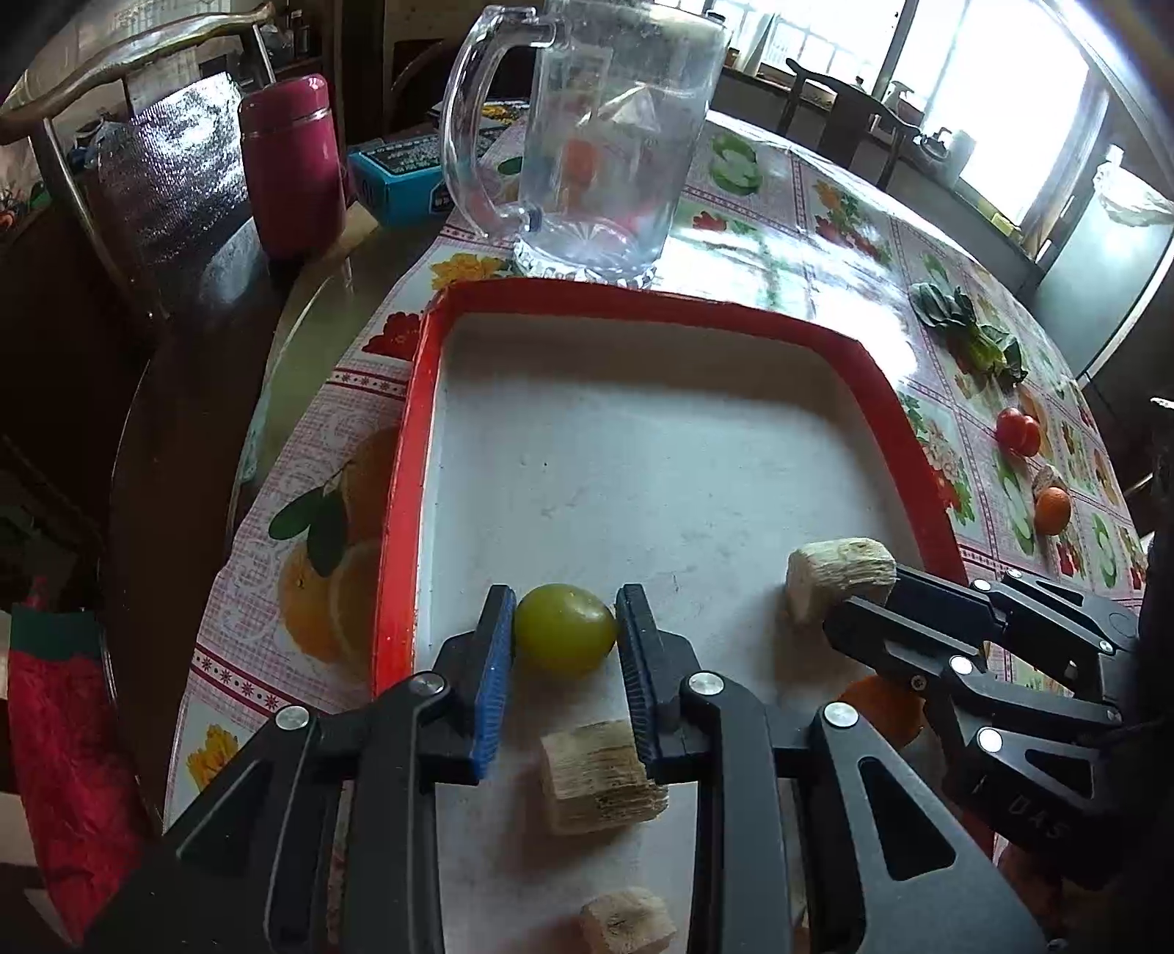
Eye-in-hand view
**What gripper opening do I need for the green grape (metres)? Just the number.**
0.027

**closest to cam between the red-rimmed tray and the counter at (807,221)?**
red-rimmed tray

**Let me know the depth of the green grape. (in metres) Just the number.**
0.109

